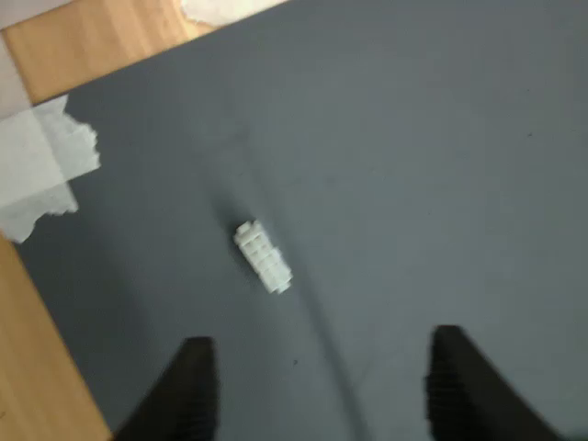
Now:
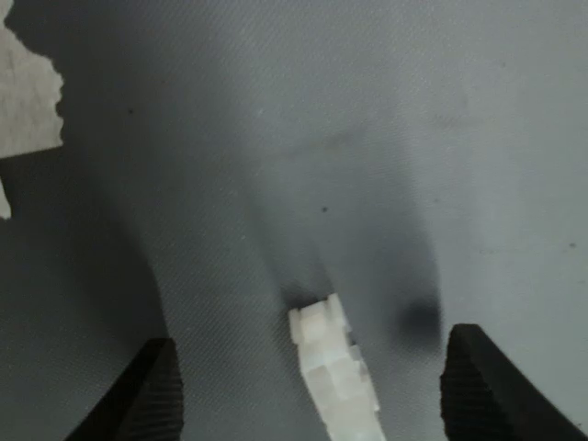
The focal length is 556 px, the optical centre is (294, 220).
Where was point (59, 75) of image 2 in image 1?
[94, 131]
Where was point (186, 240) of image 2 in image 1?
[172, 205]
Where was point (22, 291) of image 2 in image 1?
[88, 251]
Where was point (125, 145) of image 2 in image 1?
[132, 161]
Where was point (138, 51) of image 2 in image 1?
[132, 113]
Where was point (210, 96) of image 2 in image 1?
[171, 128]
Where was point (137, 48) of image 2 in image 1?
[131, 111]
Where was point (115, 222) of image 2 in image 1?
[133, 203]
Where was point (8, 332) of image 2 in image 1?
[83, 276]
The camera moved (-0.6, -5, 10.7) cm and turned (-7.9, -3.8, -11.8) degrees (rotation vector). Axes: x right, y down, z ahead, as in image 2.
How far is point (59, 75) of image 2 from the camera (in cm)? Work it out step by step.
Same point in image 1: (94, 131)
Lens distortion: small
Corrected for the turn = (94, 131) rotated by (7.9, 3.8, 11.8) degrees = (159, 17)
Parallax in x = 159 − 59 = 100 px
Pixels from centre = 159 − 294 = -135 px
Depth = (focal length × move right − pixels from centre × move ahead) / parallax = (556 × (-0.6) − (-135) × 10.7) / 100 = (-333.6 − (-1444.5)) / 100 = 1110.9 / 100 = 11.1 cm
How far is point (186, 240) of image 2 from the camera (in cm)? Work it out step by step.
Same point in image 1: (172, 205)
Lens distortion: small
Corrected for the turn = (172, 205) rotated by (7.9, 3.8, 11.8) degrees = (222, 108)
Parallax in y = 108 − 240 = -132 px
Pixels from centre = 108 − 220 = -112 px
Depth = (focal length × move down − pixels from centre × move ahead) / parallax = (556 × (-5) − (-112) × 10.7) / (-132) = (-2780 − (-1198.4)) / (-132) = -1581.6 / (-132) = 12.0 cm
